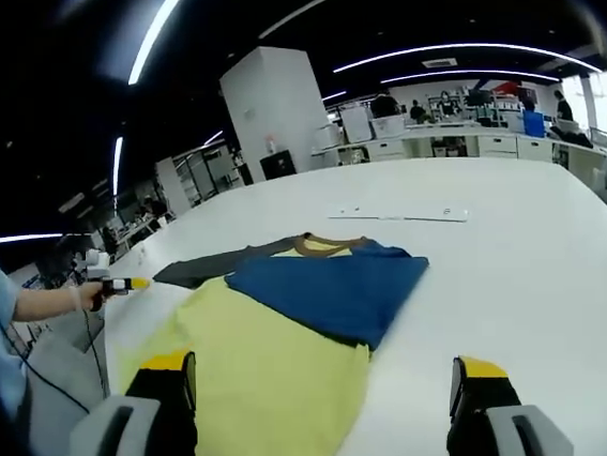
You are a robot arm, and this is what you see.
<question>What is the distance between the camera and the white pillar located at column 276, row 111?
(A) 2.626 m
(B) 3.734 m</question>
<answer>A</answer>
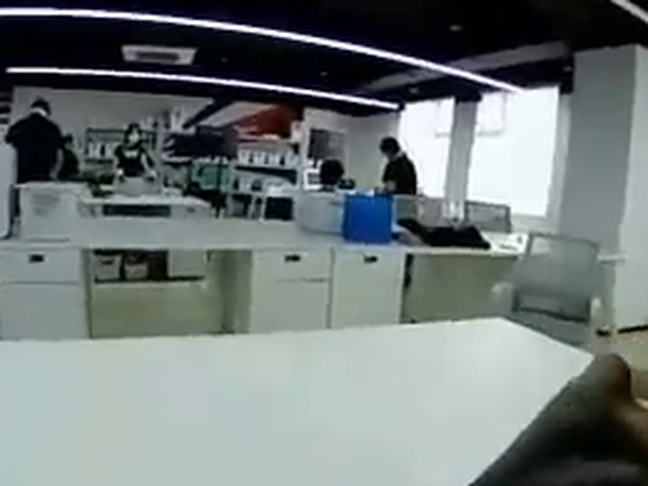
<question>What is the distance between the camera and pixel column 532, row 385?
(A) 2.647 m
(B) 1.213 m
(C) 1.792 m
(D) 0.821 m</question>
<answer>D</answer>
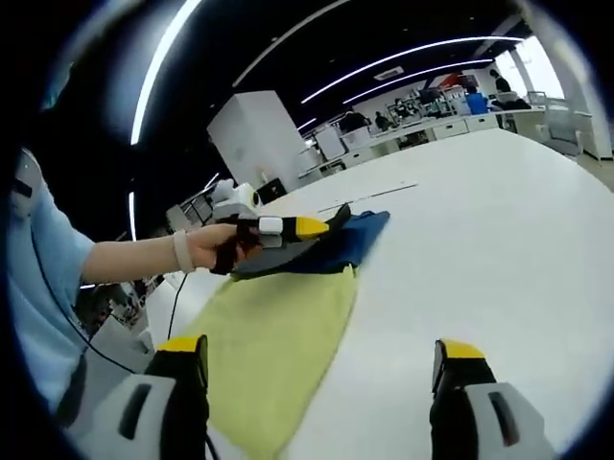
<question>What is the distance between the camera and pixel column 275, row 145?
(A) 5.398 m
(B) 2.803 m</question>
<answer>B</answer>
